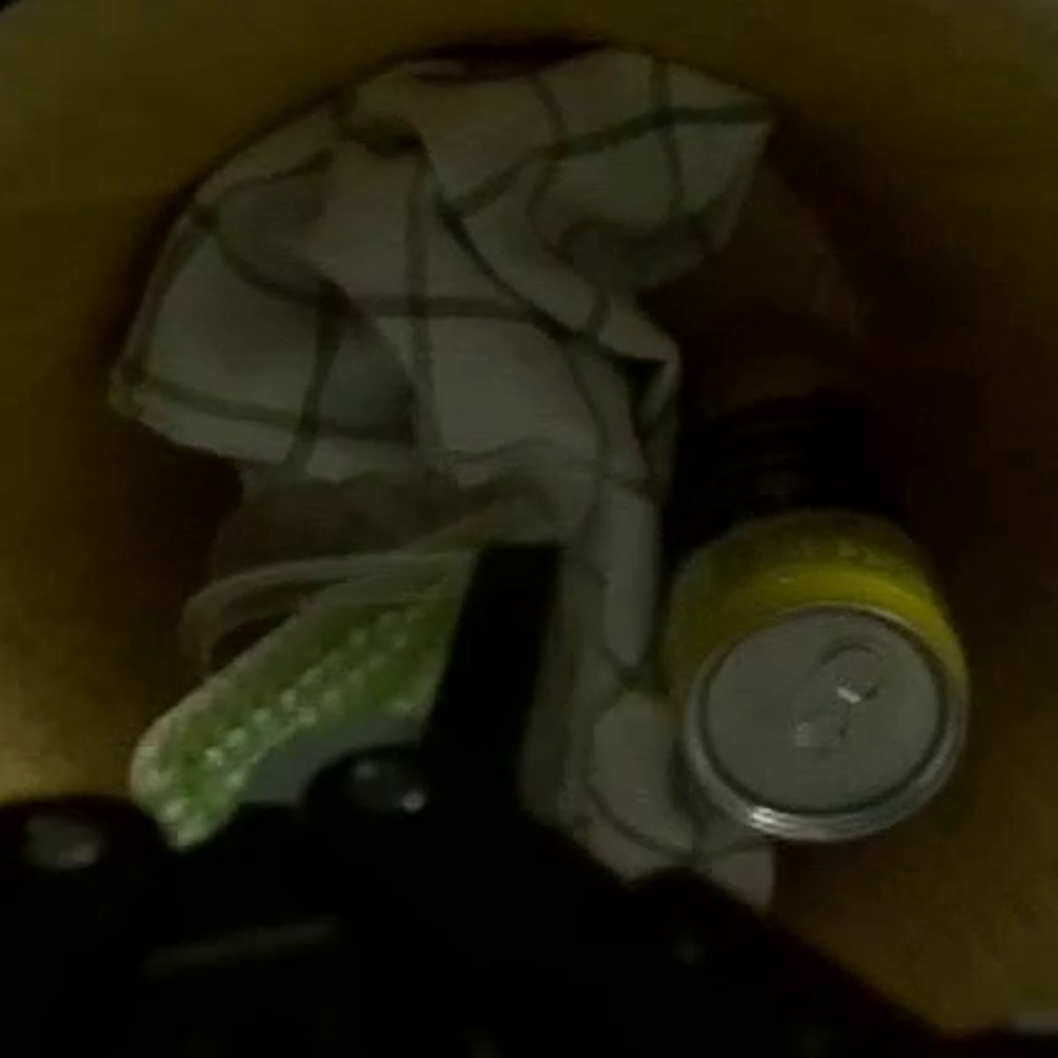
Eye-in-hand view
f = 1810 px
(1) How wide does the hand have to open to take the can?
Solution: 2.2 inches
